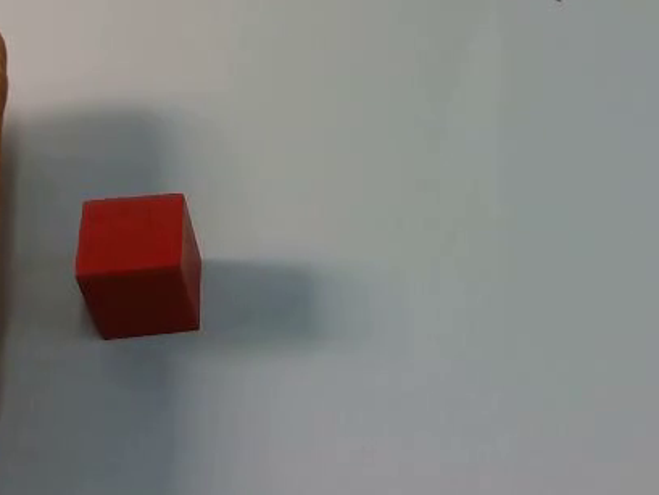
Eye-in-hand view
<question>Point to the cube, then give the depth in cm.</question>
<answer>(139, 265), 46.2 centimeters</answer>
